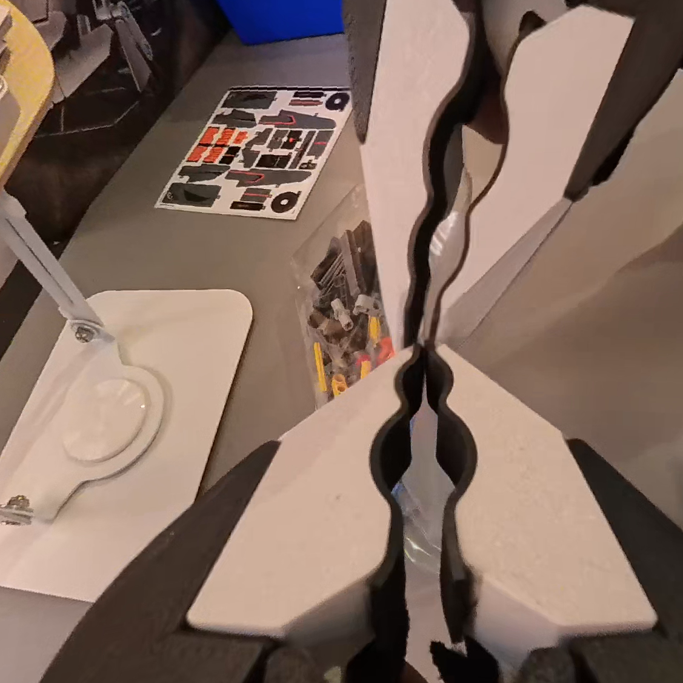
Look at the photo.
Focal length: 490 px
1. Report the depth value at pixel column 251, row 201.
17.8 inches
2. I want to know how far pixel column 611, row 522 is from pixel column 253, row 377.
12.0 inches
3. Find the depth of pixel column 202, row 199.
18.8 inches
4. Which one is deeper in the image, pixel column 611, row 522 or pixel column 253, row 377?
Pixel column 253, row 377
